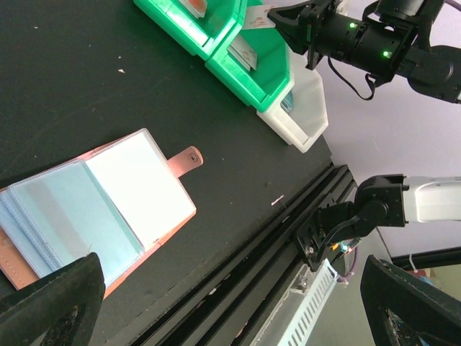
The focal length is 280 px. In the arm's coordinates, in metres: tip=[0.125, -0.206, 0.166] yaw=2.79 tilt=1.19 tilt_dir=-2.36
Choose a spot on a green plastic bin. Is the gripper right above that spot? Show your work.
Green plastic bin: at (258, 88)
Spot straight below the gripper: (60, 307)
Gap right in the picture ≈ 0.166 m
Gap up in the picture ≈ 0.314 m
Picture right, in the arm's axes = (cos(yaw), sin(yaw)) = (cos(2.79), sin(2.79)) = (-0.939, 0.344)
Picture up, in the arm's axes = (-sin(yaw), cos(yaw)) = (-0.344, -0.939)
Move = gap right · picture right + gap up · picture up = 0.166 · (-0.939, 0.344) + 0.314 · (-0.344, -0.939) = (-0.264, -0.238) m
Goal = tip + move = (0.125, -0.206) + (-0.264, -0.238) = (-0.139, -0.444) m
Length of the move = √((-0.264)² + (-0.238)²) = 0.355 m
Lined up (within 0.02 m)? 0.355 ≥ 0.02, so no
